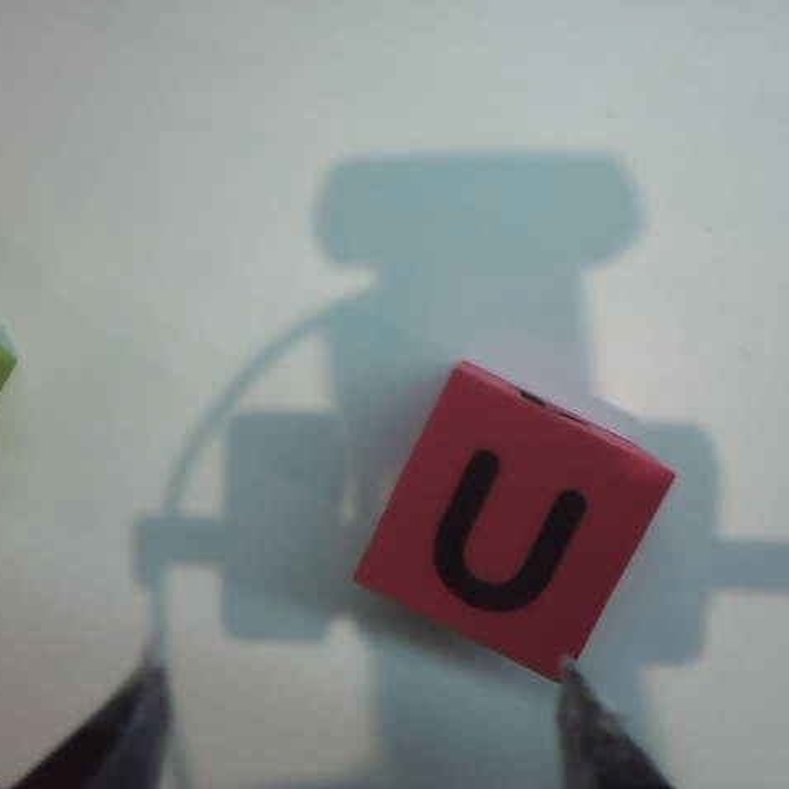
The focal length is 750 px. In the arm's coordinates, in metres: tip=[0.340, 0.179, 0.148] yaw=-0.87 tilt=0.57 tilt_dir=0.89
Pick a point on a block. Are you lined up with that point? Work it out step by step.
Block: pixel (513, 518)
Where the gripper would land: (427, 571)
Gap right in the image ~ 0.017 m
Gap up in the image ~ 0.011 m
Image right, in the arm's axes = (cos(yaw), sin(yaw)) = (cos(-0.87), sin(-0.87)) = (0.645, -0.764)
Image up, in the arm's axes = (-sin(yaw), cos(yaw)) = (0.764, 0.645)
Move = gap right * image right + gap up * image up = 0.017 * (0.645, -0.764) + 0.011 * (0.764, 0.645) = (0.019, -0.006) m
Goal = tip + move = (0.340, 0.179) + (0.019, -0.006) = (0.359, 0.173) m
Length of the move = sqrt(0.019**2 + (-0.006)**2) = 0.01992 m
Lined up (within 0.02 m)? 0.01992 < 0.02, so yes
